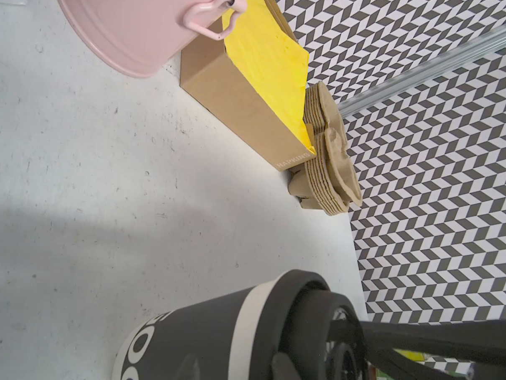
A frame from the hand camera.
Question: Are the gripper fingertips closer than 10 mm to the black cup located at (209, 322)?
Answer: No

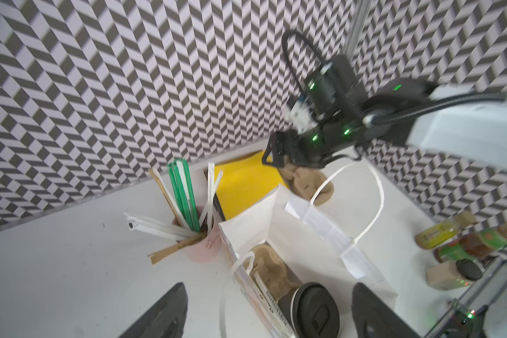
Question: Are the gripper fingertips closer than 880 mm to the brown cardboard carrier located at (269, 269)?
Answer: Yes

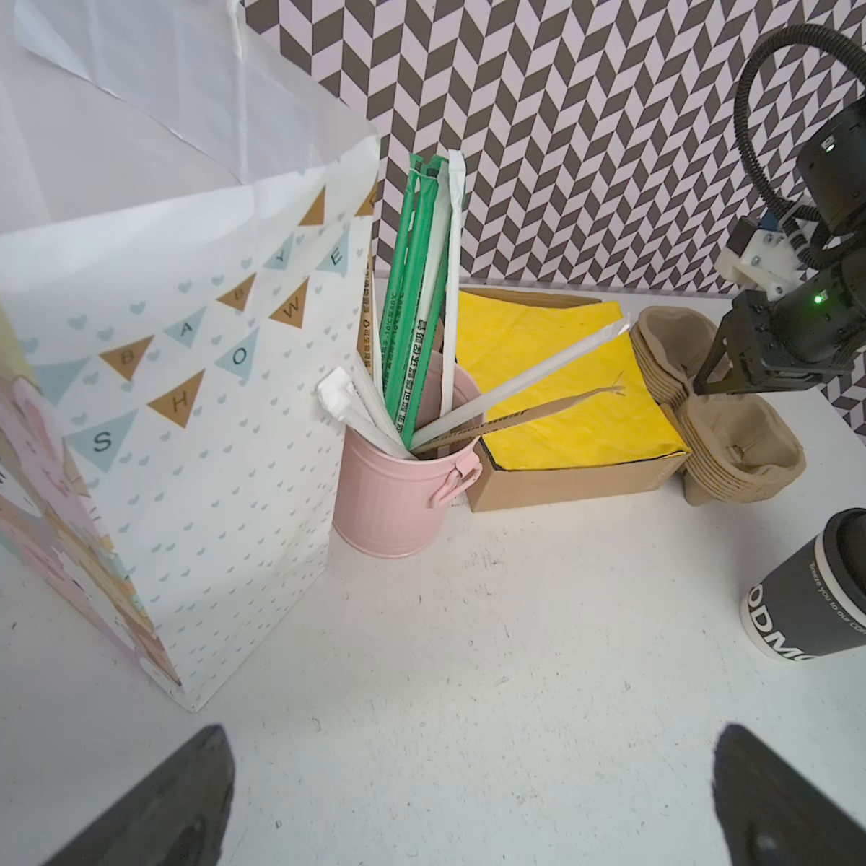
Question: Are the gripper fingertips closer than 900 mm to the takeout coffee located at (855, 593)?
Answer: Yes

